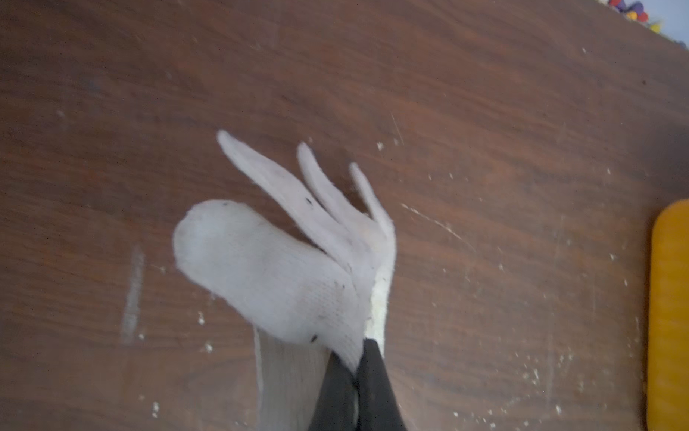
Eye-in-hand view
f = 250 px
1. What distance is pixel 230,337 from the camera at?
16.2 cm
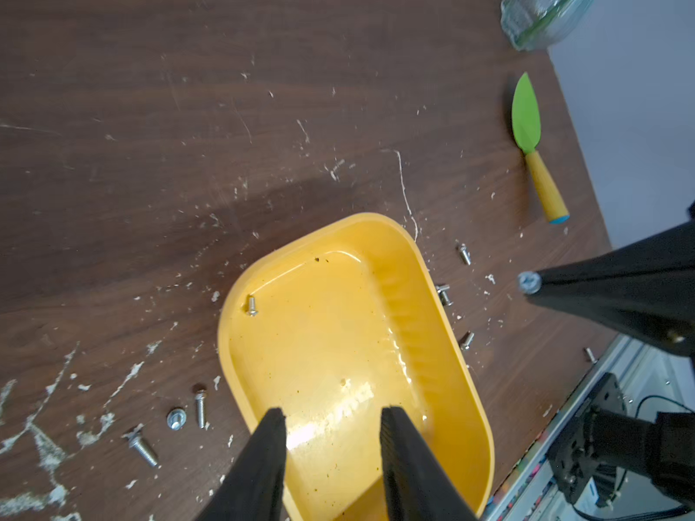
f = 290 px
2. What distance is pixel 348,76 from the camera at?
30.8 cm
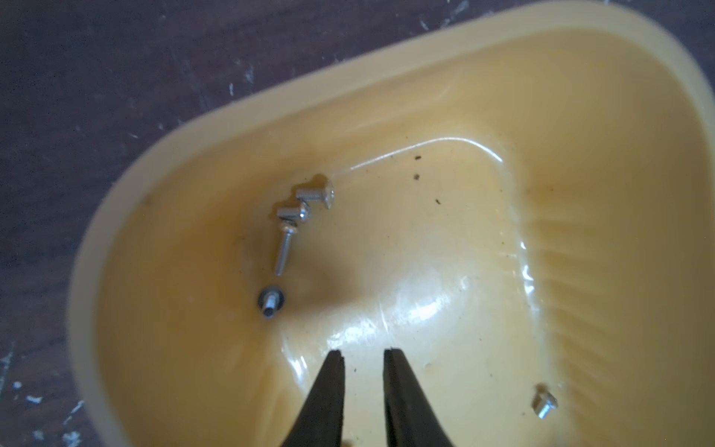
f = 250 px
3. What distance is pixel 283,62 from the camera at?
10.9 cm
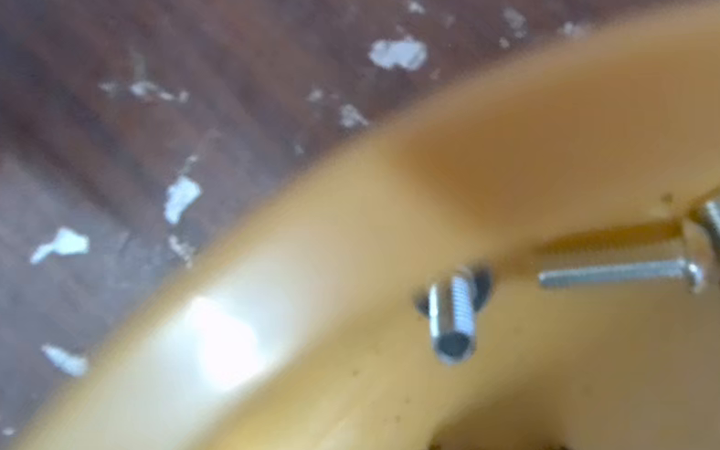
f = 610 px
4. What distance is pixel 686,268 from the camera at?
8.0 cm
